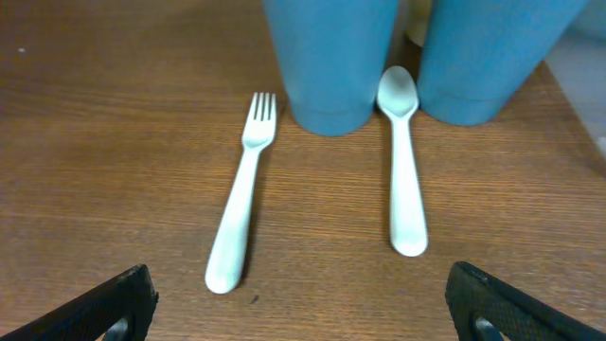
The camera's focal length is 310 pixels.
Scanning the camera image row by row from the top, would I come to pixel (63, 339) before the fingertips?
No.
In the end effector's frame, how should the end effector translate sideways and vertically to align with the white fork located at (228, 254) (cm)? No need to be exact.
Go 5cm left and 6cm down.
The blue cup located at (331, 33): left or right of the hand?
The blue cup located at (331, 33)? right.
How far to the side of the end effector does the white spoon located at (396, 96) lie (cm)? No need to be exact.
Something like 8cm right.
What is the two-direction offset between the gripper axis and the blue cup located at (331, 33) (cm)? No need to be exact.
Go 2cm right and 7cm up.
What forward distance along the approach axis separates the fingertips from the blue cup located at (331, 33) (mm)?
114mm more.
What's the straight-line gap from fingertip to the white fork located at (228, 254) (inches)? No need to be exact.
Around 4in to the white fork located at (228, 254).
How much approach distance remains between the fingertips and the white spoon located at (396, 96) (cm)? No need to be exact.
Roughly 18cm ahead of the tips.
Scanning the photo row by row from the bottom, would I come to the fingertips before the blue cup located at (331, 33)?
Yes.
